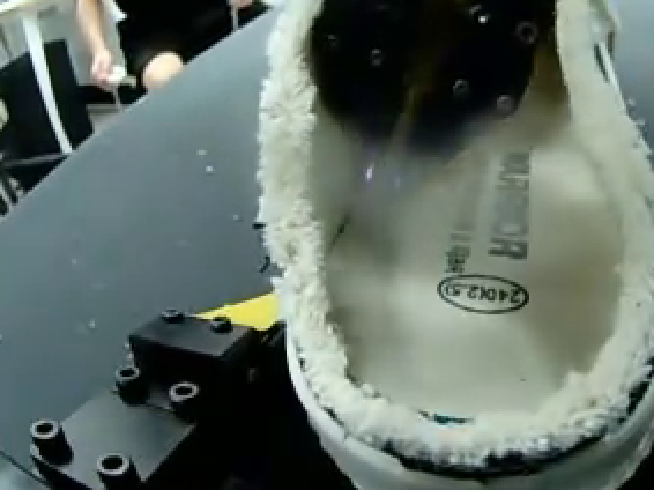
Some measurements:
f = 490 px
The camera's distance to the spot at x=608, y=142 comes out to 2.9 in.
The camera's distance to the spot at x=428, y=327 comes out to 3.5 in.
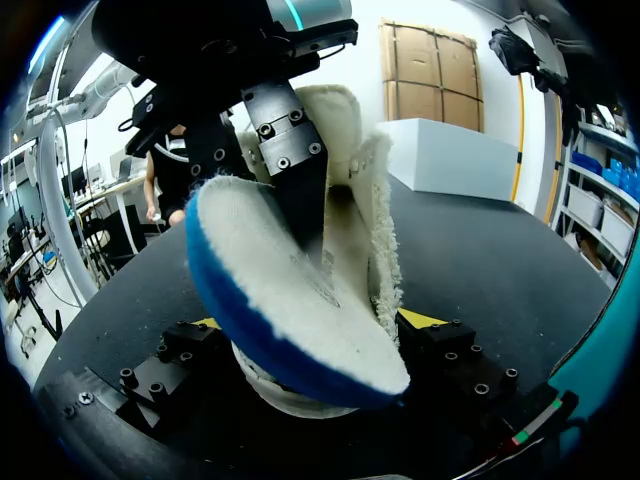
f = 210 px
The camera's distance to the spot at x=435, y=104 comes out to 43.2 in.
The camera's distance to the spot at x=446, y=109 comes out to 43.3 in.
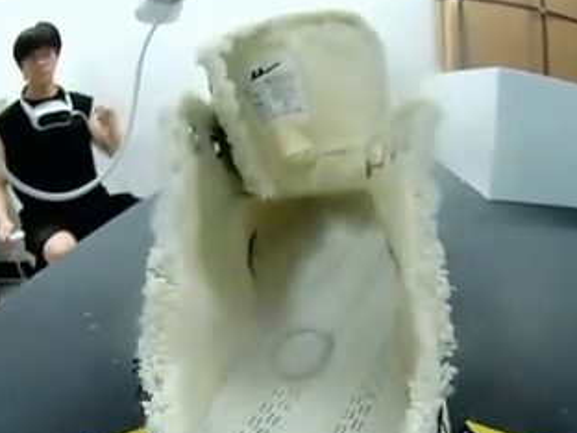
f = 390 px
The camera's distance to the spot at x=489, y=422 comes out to 4.3 in.
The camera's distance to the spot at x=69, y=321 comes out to 7.5 in.
